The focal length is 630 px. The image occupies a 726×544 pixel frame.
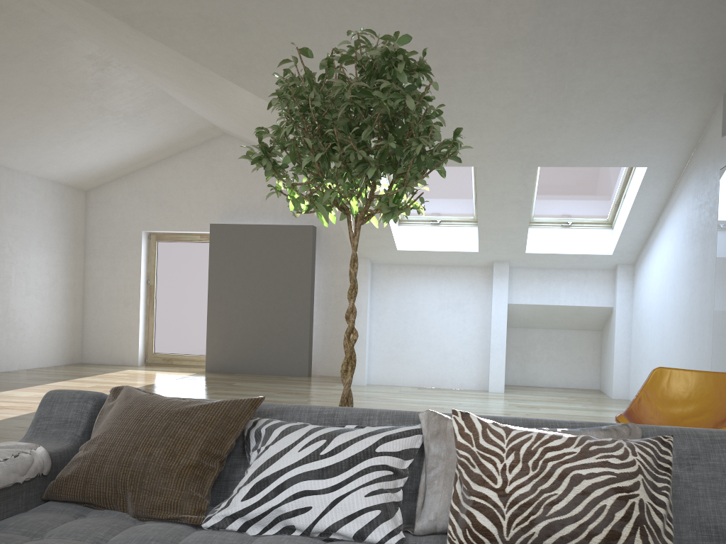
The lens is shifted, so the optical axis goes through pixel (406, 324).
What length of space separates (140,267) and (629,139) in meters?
7.62

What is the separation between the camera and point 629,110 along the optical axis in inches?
211

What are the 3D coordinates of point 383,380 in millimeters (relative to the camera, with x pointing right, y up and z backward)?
(-310, -774, -8601)

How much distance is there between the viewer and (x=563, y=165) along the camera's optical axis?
6.15 m

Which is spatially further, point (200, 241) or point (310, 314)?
point (200, 241)

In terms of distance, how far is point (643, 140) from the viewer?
5.70 metres

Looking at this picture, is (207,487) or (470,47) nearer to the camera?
(207,487)

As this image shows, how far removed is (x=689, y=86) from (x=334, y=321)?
593cm

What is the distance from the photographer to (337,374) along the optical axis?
9.56 meters

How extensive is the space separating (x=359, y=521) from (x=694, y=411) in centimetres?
277

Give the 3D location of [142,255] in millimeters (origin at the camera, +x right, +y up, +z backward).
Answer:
(-4203, 1098, -10030)

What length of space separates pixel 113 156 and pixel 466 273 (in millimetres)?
5479

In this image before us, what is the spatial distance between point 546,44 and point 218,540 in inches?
174

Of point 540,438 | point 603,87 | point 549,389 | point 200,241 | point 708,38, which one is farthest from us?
point 200,241

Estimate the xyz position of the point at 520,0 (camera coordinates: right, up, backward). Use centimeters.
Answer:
(79, 227, -440)

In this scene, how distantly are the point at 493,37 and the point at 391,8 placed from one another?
79 cm

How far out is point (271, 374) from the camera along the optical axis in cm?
938

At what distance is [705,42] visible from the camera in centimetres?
461

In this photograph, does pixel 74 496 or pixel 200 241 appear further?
pixel 200 241

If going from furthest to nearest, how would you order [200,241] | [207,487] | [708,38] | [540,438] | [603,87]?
[200,241] > [603,87] > [708,38] > [207,487] > [540,438]

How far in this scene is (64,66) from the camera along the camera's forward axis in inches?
267

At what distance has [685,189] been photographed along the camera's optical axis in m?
5.98

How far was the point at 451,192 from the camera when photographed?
747cm
